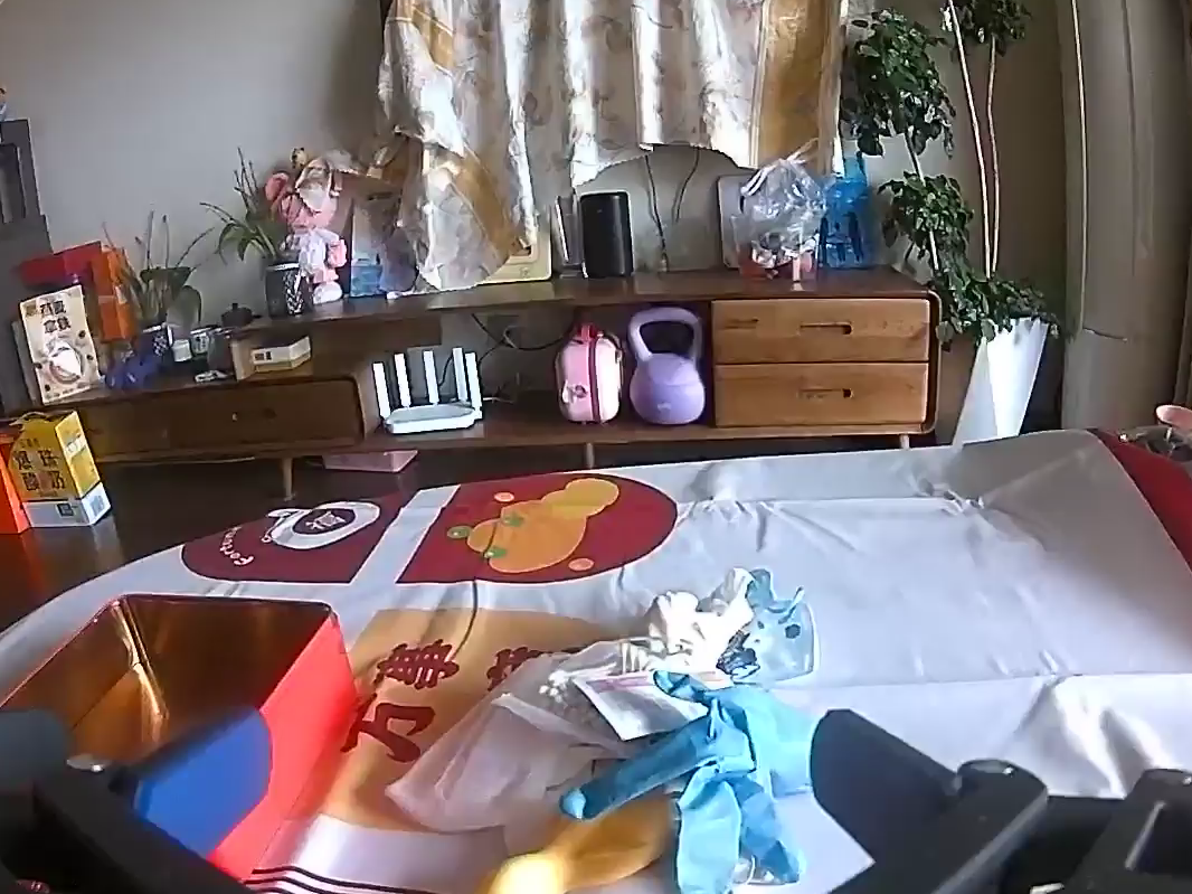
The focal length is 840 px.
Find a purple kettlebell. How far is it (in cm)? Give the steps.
Location: (665, 380)
Opposite edges: (667, 307), (667, 424)
Span in pixels = 424 - 307 = 117 px
Physical span: about 26.7 cm
Distance = focal length * physical span / span in pixels = 840 * 26.7 / 117 = 191.7 cm
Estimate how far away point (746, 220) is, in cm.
177.6
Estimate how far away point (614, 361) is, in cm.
187.5
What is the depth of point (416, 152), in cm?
187.8
